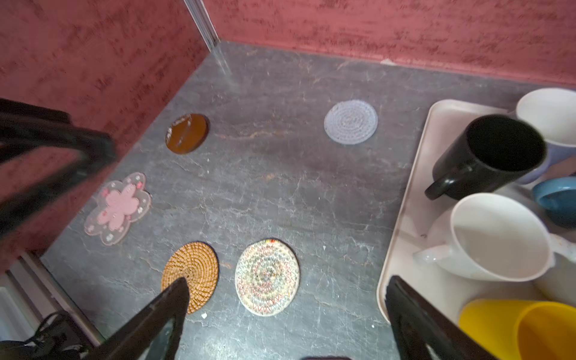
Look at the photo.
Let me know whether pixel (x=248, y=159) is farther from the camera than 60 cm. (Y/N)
N
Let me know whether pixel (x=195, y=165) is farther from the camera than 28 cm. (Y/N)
Y
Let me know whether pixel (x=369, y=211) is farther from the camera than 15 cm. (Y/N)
Y
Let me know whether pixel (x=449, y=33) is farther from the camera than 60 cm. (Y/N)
N
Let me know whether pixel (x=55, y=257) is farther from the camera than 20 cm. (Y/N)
Y
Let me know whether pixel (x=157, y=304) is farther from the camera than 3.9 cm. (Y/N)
Y
